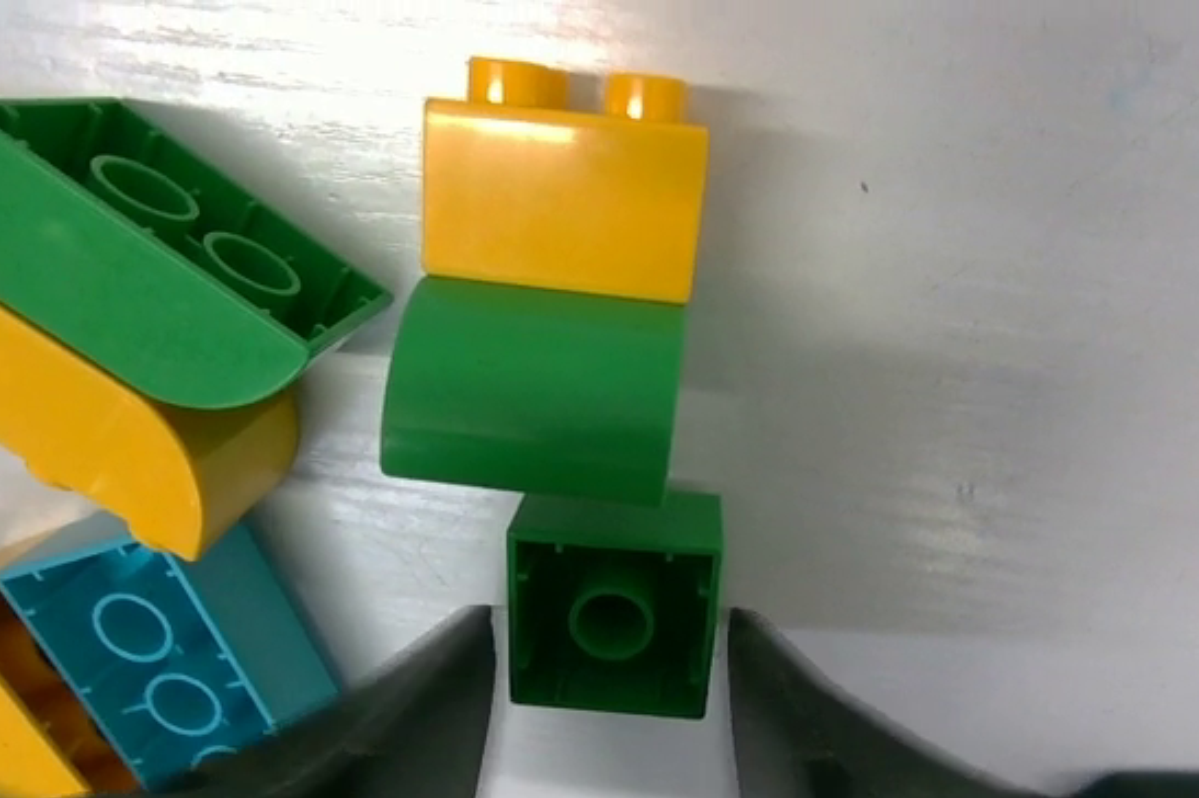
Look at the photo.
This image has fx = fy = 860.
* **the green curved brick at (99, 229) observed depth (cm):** 10
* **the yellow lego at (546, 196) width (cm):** 2
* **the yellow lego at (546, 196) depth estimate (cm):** 9
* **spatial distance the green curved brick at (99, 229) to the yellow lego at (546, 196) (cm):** 5
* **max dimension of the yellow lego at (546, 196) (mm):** 31
